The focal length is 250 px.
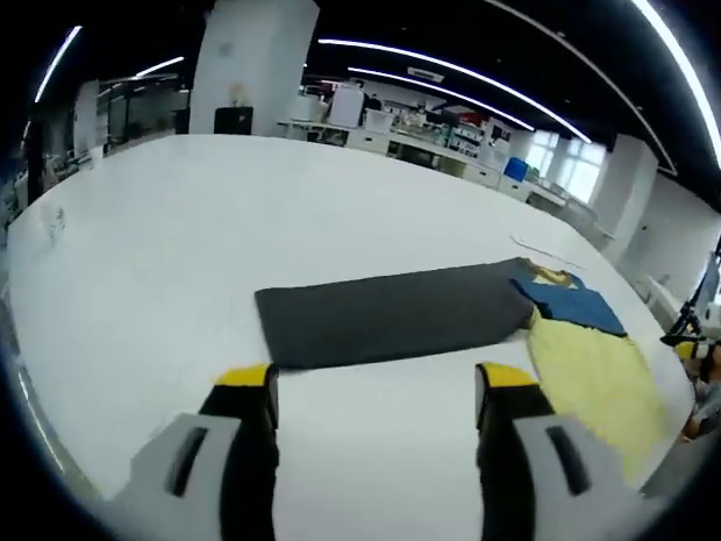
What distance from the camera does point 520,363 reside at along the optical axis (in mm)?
206

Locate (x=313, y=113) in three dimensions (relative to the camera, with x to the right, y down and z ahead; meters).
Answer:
(-0.487, -1.543, 2.040)

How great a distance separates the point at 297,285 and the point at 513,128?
7.946 meters

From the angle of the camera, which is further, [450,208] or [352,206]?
[450,208]

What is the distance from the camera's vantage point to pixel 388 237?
1.215 ft

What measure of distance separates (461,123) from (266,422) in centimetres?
682.5

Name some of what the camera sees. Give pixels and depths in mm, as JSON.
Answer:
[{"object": "dark template", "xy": [392, 314], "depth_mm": 238}]

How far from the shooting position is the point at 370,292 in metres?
0.260

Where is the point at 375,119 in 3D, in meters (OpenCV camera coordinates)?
(0.125, -1.463, 2.056)

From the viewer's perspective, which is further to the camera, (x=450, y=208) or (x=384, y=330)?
(x=450, y=208)

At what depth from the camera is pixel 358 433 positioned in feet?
0.457

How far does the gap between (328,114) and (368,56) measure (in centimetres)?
416.7

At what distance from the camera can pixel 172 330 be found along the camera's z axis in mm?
164

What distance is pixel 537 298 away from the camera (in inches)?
11.43

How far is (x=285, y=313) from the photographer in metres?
0.214

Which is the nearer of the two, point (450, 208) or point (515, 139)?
point (450, 208)

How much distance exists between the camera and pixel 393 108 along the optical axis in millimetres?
5519

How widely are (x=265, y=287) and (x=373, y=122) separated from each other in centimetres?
235.0
